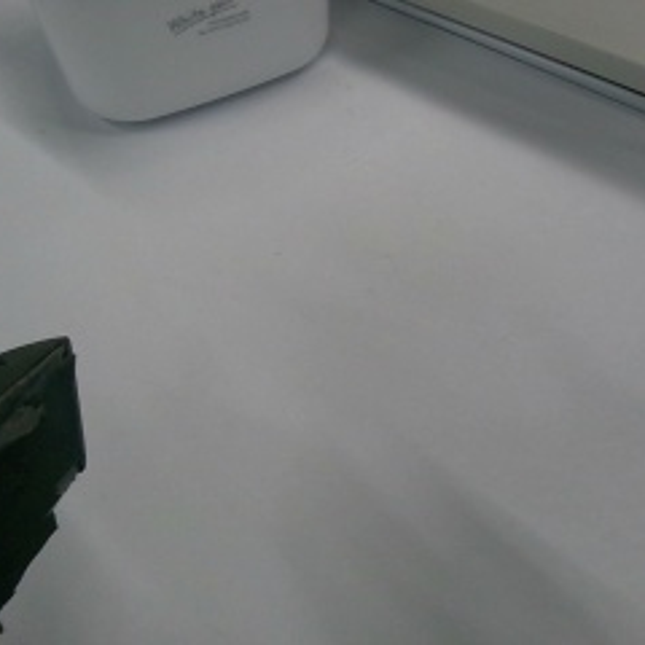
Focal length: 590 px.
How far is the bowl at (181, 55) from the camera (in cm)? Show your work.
Actual span ≈ 9.5 cm
Opposite edges: (57, 60), (313, 60)
Apparent span = 313 − 57 = 256 px
Depth = focal length × actual span ÷ apparent span = 590 × 9.5 ÷ 256 = 21.9 cm
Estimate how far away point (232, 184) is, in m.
0.203
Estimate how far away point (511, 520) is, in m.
0.133
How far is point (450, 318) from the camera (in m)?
0.166
